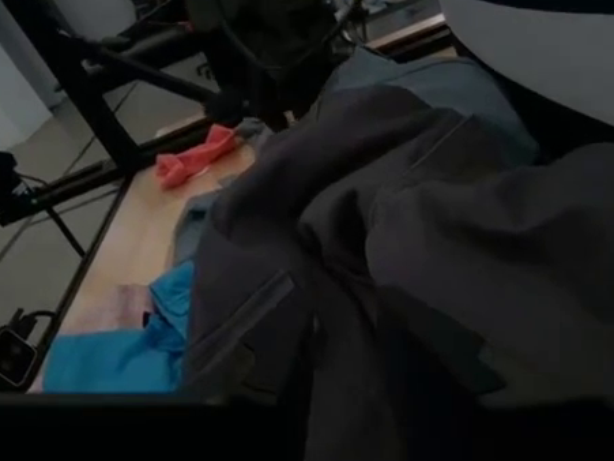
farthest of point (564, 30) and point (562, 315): point (564, 30)
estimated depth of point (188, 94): 70 centimetres
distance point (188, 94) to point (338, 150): 50 centimetres
